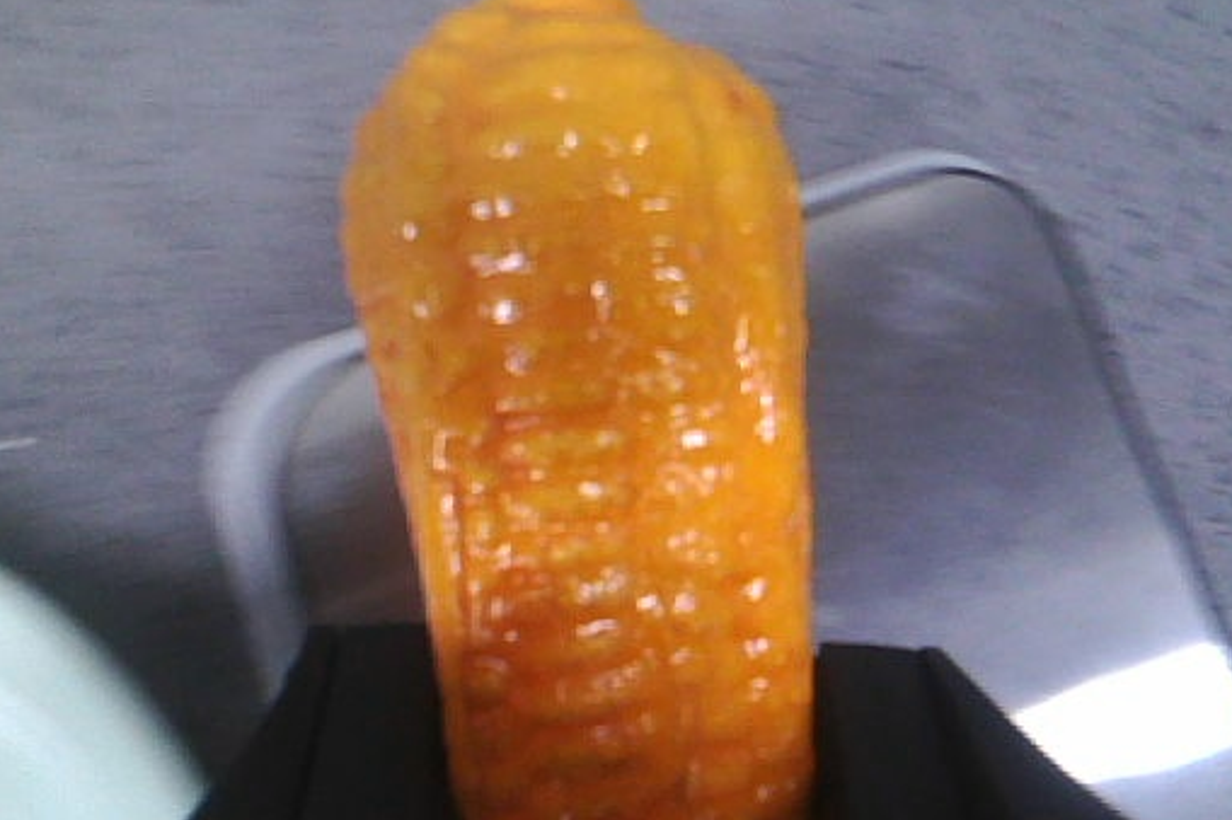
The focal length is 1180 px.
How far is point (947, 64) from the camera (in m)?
0.243
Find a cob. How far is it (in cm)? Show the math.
Pixel: (603, 540)
Edges: (419, 562), (809, 500)
Span in the image = sqrt((809 - 419)^2 + (562 - 500)^2) = 395 px
Actual span: about 3.4 cm
Distance from the camera = focal length * actual span / span in the image = 1180 * 3.4 / 395 = 10.2 cm
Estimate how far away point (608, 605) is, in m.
0.096
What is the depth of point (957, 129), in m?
0.240
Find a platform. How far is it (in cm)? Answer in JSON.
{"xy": [979, 489], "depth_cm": 19.1}
